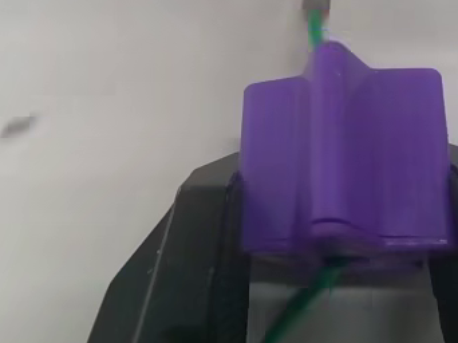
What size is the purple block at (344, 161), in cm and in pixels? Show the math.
Real size ≈ 3.1 cm
Edge pixels: (340, 44), (348, 254)
Apparent size = √((348 − 340)² + (254 − 44)²) = 210 px
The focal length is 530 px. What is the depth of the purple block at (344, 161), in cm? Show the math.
Distance from the camera = focal length × real size ÷ apparent size = 530 × 3.1 ÷ 210 = 7.8 cm
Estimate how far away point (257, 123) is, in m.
0.086
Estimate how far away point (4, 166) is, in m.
0.107
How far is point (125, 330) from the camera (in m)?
0.060
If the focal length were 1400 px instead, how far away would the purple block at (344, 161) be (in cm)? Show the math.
Distance from the camera = focal length × real size ÷ apparent size = 1400 × 3.1 ÷ 210 = 20.7 cm
